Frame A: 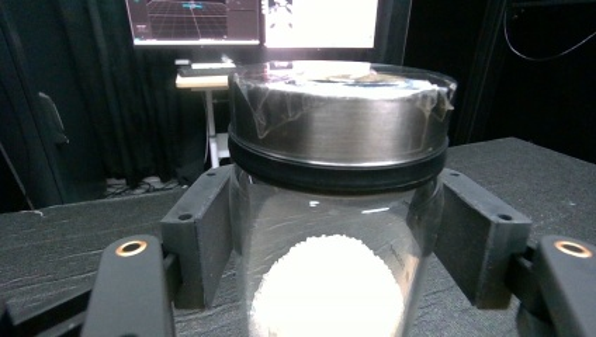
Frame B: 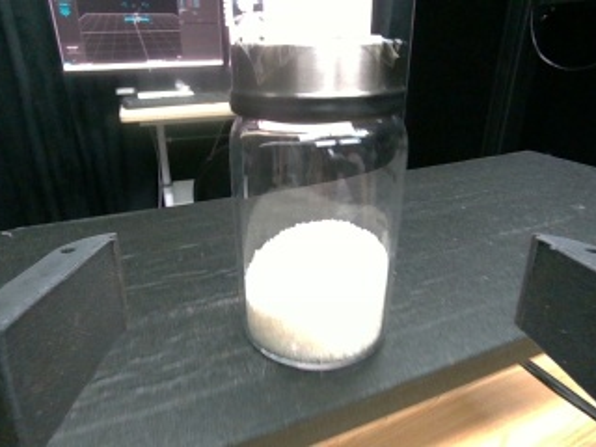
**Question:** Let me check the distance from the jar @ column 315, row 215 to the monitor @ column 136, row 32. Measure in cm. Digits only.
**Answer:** 185

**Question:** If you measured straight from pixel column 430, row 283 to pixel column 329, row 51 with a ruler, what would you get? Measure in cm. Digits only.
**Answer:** 13

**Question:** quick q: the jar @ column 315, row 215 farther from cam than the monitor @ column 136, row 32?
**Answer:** no

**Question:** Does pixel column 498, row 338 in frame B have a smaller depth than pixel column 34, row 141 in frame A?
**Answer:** yes

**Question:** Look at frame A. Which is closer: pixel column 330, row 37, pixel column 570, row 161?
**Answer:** pixel column 570, row 161

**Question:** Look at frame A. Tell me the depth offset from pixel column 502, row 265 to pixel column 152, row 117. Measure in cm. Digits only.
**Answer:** 185

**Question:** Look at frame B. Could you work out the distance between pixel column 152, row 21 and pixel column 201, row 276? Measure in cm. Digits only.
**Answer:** 179

